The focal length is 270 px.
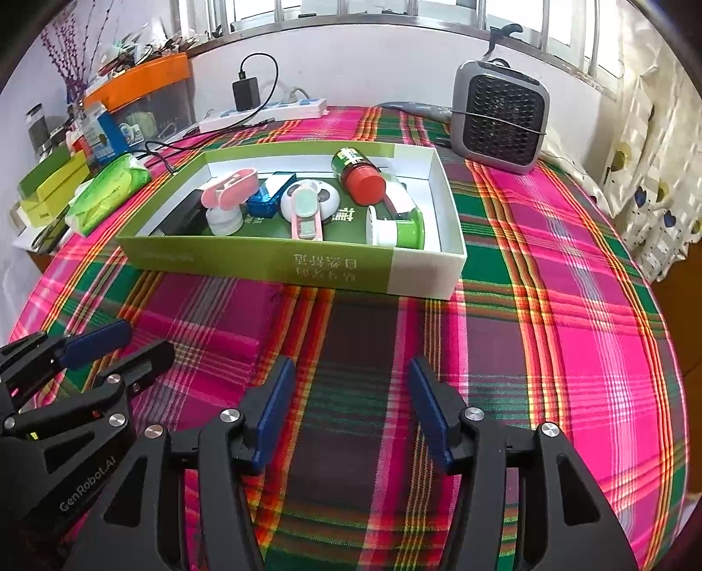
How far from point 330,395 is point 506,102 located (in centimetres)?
32.7

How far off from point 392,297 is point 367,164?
111 mm

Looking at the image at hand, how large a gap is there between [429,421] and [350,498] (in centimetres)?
4.9

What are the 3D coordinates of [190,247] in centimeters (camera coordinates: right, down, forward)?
(-9.7, -2.9, 14.2)

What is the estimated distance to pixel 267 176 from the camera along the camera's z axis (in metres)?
0.245

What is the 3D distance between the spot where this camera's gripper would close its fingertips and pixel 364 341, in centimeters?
1.6

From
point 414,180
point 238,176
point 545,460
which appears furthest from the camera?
point 414,180

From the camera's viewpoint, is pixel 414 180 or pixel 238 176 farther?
pixel 414 180

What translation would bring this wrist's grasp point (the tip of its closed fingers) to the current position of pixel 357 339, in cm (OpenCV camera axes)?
(0.3, -1.3, 0.8)

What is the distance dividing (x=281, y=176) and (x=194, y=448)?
8.39 inches

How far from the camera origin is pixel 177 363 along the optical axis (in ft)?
0.414

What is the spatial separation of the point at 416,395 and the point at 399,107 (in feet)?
1.715

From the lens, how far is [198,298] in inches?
6.10

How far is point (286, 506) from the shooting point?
0.086 meters

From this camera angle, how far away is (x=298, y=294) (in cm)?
15.5

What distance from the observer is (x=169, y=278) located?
166 mm

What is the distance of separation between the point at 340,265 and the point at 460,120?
248mm

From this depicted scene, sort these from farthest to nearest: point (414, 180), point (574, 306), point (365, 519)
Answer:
point (414, 180)
point (574, 306)
point (365, 519)

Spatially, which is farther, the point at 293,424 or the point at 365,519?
the point at 293,424

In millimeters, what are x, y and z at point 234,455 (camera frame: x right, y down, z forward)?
(-33, 46, 63)

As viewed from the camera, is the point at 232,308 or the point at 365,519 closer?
the point at 365,519

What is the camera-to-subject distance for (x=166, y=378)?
120mm

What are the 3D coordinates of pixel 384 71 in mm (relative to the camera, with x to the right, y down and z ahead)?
(70, -448, 402)

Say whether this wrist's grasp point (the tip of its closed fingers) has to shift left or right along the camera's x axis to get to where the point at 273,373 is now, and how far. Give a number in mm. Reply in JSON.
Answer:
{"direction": "left", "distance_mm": 30}

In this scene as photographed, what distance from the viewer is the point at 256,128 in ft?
1.287

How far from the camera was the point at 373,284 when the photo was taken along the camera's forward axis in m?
0.148

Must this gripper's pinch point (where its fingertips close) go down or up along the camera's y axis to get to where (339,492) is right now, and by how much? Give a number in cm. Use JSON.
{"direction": "down", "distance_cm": 4.6}
